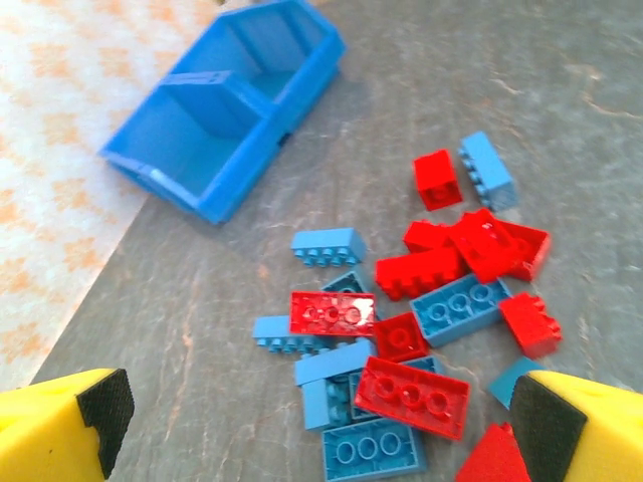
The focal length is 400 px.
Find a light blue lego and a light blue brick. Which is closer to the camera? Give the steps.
Light blue lego: pixel (492, 180), depth ≈ 30.4 cm
Light blue brick: pixel (503, 386), depth ≈ 23.6 cm
Compare the depths: 23.6 < 30.4
Answer: light blue brick
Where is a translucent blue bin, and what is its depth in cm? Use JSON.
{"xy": [202, 140], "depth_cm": 66.5}
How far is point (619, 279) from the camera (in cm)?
25.2
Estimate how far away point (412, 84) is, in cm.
46.9
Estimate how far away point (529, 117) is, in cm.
35.6
